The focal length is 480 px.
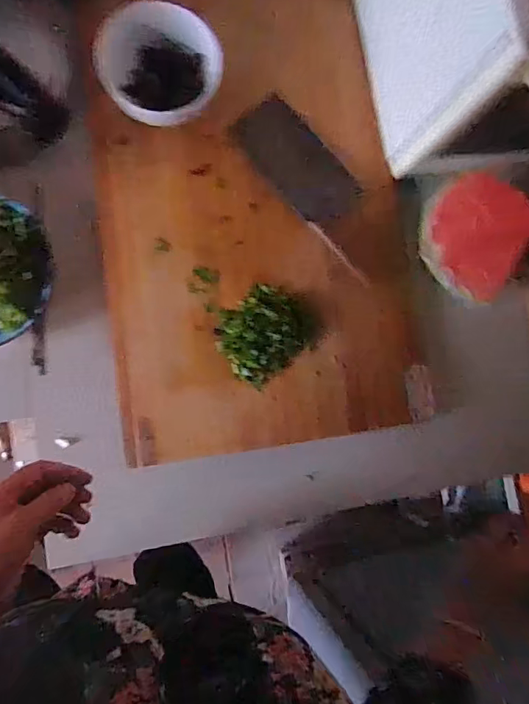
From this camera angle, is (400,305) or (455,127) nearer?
(455,127)

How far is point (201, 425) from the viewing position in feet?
2.053

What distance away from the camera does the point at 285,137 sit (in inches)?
26.57

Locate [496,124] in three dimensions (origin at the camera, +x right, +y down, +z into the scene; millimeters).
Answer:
(341, -335, 716)

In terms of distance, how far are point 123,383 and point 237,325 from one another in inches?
6.56

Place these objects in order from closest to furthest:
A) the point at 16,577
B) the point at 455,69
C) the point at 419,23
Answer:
1. the point at 16,577
2. the point at 455,69
3. the point at 419,23

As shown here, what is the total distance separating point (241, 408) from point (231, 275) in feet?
0.601

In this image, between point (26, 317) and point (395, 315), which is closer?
point (26, 317)

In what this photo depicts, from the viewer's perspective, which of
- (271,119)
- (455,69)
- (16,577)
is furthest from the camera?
(271,119)

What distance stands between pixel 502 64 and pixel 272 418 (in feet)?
1.503

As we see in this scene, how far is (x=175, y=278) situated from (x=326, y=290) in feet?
0.685

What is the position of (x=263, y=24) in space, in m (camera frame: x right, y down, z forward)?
(-0.002, -0.477, 0.689)

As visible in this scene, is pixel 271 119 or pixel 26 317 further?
pixel 271 119

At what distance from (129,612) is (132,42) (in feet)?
2.021

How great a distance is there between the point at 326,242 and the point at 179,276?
0.691 ft

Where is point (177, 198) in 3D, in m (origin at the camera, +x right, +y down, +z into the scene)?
(-0.118, -0.208, 0.634)

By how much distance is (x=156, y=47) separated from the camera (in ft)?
1.932

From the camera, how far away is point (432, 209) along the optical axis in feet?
2.164

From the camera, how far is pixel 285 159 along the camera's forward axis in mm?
677

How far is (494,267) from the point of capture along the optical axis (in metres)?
0.655

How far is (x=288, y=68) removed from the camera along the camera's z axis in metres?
0.696

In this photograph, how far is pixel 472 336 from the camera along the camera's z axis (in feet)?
2.194

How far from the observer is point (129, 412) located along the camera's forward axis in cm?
61.0
